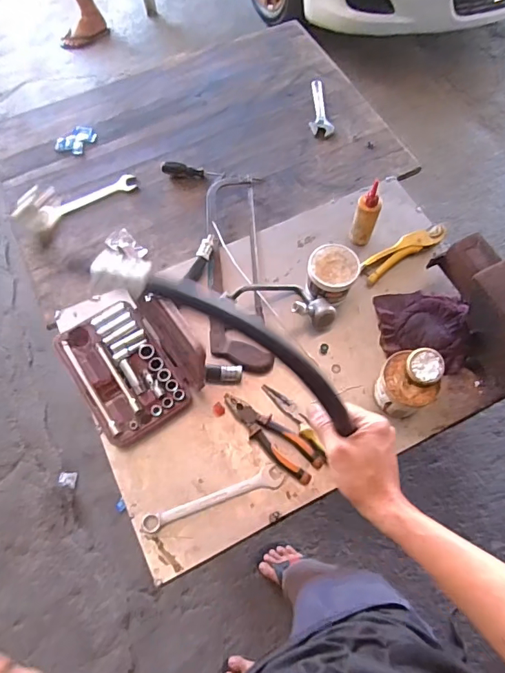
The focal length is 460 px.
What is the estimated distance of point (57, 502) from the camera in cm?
151.5

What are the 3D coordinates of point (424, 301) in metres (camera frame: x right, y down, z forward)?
(0.323, -0.066, 0.872)

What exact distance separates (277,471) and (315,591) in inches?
7.25

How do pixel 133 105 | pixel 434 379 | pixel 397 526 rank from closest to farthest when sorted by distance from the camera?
1. pixel 397 526
2. pixel 434 379
3. pixel 133 105

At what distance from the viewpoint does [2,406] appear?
1644 millimetres

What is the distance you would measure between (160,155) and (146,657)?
1.37 metres

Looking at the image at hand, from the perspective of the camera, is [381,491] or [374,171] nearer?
[381,491]

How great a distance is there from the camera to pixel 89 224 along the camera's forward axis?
1024 millimetres

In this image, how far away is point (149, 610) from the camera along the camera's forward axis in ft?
4.54

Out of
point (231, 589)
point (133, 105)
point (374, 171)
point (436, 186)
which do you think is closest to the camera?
point (374, 171)

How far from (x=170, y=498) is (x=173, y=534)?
0.173ft

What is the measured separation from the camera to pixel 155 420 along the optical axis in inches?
30.08

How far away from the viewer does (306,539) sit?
1.44 metres

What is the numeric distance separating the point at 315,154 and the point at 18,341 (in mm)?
1293

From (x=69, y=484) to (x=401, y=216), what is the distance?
128.9cm

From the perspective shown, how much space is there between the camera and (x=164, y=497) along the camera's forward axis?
73.9 cm

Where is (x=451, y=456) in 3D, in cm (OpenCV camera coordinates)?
(68.0, 41.2, 158.9)

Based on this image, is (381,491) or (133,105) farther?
(133,105)

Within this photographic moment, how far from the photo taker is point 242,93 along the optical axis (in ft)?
3.88

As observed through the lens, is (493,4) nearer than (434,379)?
No

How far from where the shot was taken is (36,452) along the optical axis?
1594 mm

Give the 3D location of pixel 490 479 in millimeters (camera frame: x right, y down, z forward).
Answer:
(783, 471, 1527)

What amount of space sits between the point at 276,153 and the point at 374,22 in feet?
4.77
